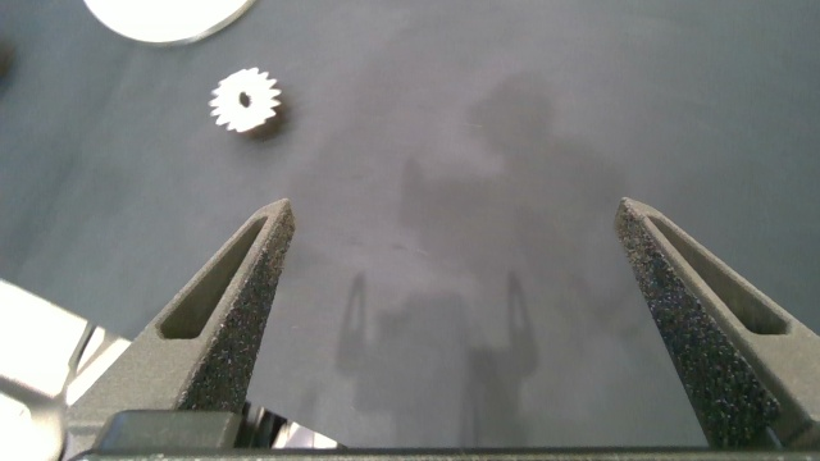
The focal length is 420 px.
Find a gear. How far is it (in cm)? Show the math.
Position in the image: (244, 104)
Opposite edges: (214, 116), (273, 86)
Span in pixels = sqrt((273 - 214)^2 + (116 - 86)^2) = 66 px
Real span ≈ 4.5 cm
Depth = focal length * real span / span in pixels = 420 * 4.5 / 66 = 28.6 cm
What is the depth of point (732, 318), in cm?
7.9
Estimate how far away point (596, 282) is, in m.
0.284
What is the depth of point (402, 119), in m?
0.301
